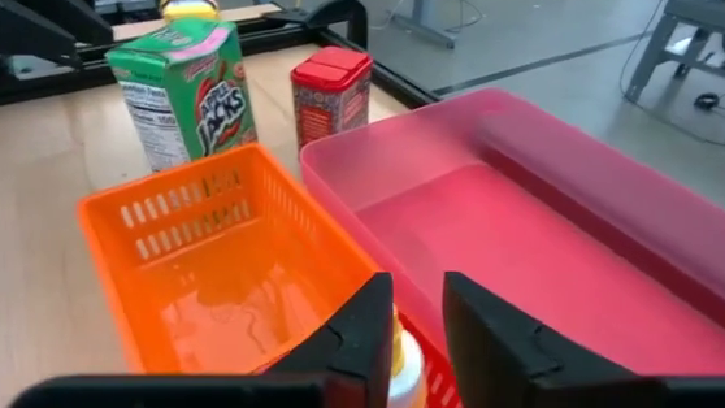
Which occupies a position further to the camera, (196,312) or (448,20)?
(448,20)

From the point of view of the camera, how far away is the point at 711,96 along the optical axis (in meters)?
2.310

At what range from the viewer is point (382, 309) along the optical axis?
0.266 ft

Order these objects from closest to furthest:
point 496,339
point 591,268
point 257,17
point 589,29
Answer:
1. point 496,339
2. point 591,268
3. point 257,17
4. point 589,29

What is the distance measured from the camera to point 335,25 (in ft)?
1.912

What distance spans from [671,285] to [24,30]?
0.429 metres

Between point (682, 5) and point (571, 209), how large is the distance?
2.294 m

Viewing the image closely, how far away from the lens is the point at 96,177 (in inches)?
13.60

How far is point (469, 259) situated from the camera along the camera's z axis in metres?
0.287

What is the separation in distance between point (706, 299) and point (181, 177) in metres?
0.334

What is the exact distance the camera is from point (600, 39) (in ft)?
9.695

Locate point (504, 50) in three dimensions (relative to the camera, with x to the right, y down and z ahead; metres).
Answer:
(0.943, -1.019, 2.771)

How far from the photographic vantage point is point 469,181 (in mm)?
352

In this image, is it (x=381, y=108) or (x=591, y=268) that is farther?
(x=381, y=108)

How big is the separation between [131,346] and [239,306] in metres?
0.084

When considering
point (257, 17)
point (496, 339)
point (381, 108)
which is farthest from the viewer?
point (257, 17)

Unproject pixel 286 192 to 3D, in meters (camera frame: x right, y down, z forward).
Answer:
(-0.047, -0.007, 0.260)

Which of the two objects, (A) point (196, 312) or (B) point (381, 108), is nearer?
(A) point (196, 312)

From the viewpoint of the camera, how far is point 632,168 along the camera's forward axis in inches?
10.51

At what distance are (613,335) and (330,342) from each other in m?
0.239

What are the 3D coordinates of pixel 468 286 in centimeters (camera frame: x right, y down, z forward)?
(2.4, 1.9, 9.4)

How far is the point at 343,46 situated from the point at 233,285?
361mm

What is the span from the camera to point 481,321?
0.075 metres
